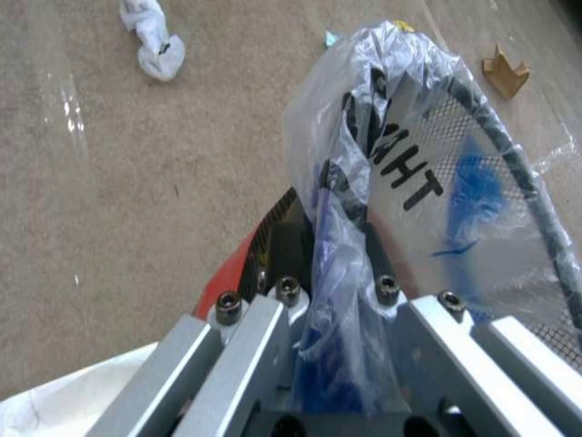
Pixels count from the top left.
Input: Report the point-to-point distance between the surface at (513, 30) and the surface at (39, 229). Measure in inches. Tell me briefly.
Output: Close to 70.9 in.
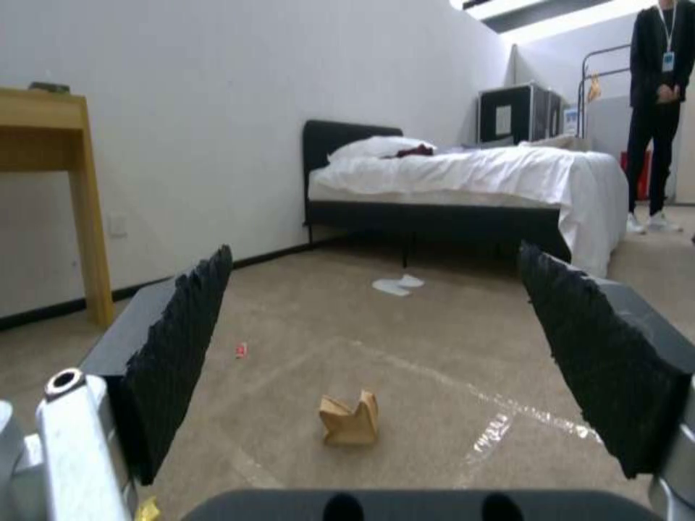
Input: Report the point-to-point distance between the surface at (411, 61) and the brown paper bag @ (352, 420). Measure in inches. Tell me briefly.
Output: Close to 149.3 in.
